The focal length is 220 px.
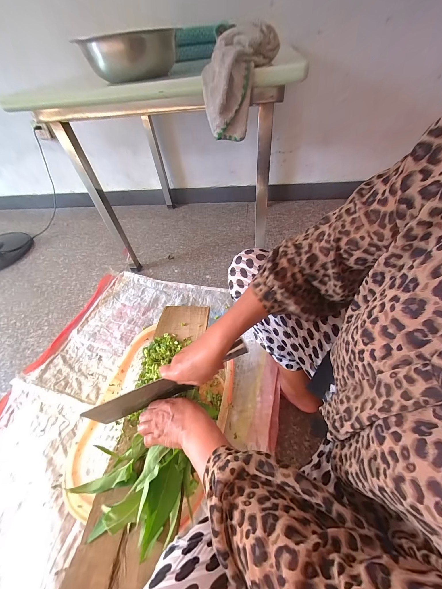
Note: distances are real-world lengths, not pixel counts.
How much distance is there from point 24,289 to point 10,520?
96.9 centimetres

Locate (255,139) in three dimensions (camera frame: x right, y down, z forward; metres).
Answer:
(0.182, -0.820, 1.175)

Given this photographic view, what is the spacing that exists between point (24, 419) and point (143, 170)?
136.5cm

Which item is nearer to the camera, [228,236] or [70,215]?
[228,236]

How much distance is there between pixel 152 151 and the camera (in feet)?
3.845

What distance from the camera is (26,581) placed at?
490mm

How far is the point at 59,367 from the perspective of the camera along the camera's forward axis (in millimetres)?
823

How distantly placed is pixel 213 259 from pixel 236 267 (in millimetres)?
702

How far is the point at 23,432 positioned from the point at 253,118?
1288 millimetres

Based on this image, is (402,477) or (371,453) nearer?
(402,477)

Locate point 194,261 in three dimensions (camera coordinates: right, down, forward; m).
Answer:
(-0.136, -0.172, 1.160)

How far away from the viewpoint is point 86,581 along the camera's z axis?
1.067ft

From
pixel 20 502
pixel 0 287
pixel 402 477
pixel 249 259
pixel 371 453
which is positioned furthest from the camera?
pixel 0 287

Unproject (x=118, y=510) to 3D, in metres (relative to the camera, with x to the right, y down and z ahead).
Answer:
(-0.146, 0.307, 0.316)

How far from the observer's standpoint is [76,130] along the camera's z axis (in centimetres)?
112.9

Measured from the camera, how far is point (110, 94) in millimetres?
564

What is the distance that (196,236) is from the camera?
131.3 centimetres

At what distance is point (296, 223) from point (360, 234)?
1157 mm

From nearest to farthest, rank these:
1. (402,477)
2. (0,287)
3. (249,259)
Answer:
(402,477) < (249,259) < (0,287)

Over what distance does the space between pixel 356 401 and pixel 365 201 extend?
0.227 m

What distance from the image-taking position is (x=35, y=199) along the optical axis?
5.603 feet

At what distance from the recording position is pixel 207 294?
3.238 ft

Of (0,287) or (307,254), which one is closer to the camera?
(307,254)
